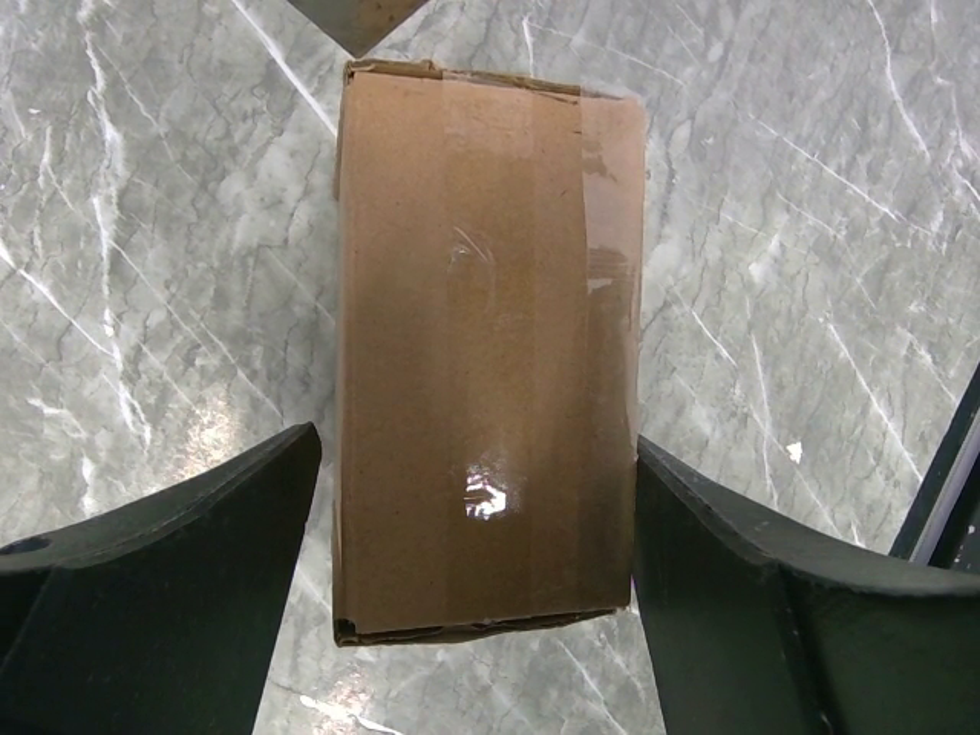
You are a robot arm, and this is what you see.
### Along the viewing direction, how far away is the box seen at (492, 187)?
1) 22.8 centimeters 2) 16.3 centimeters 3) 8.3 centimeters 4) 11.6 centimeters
4

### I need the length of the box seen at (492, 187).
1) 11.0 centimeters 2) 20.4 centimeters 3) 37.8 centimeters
1

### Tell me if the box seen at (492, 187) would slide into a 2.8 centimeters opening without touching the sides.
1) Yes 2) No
2

